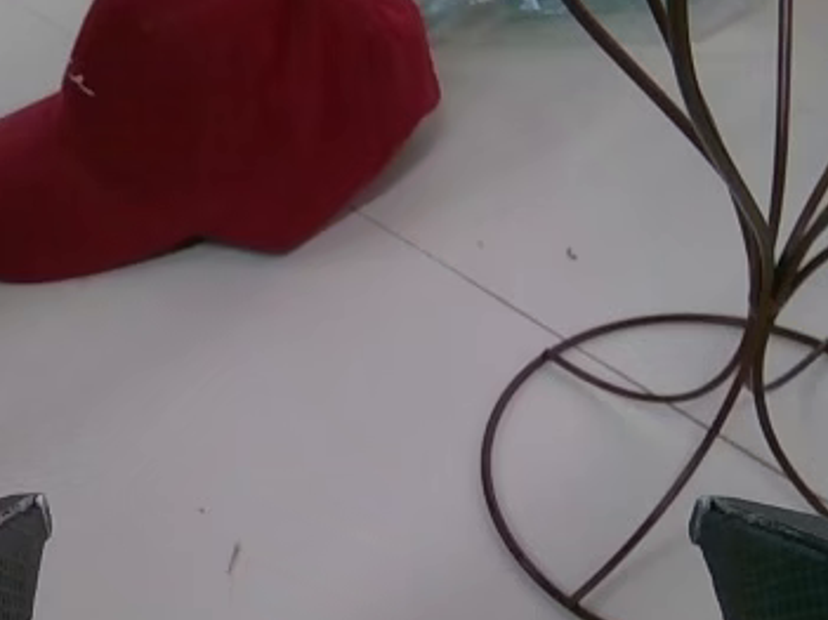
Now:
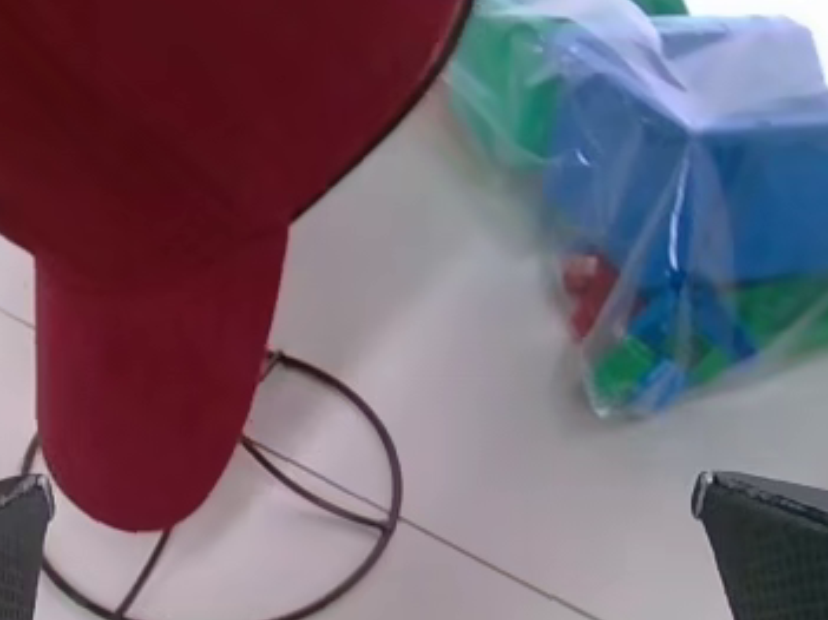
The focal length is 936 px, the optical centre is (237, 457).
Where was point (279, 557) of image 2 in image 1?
hidden
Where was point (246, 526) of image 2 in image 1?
hidden
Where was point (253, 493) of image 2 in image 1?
hidden
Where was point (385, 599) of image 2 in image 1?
out of view
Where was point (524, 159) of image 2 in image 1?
out of view
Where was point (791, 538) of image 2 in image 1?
on the gripper
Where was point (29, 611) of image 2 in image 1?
on the gripper
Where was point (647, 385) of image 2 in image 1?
out of view
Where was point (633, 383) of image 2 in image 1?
out of view
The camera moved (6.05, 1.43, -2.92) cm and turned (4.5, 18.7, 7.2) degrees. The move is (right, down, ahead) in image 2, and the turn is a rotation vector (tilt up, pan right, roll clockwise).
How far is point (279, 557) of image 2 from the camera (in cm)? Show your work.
Same point in image 1: hidden, so can't triangulate
Depth ≈ 35.9 cm
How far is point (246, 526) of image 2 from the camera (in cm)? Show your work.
Same point in image 1: hidden, so can't triangulate
Depth ≈ 36.8 cm
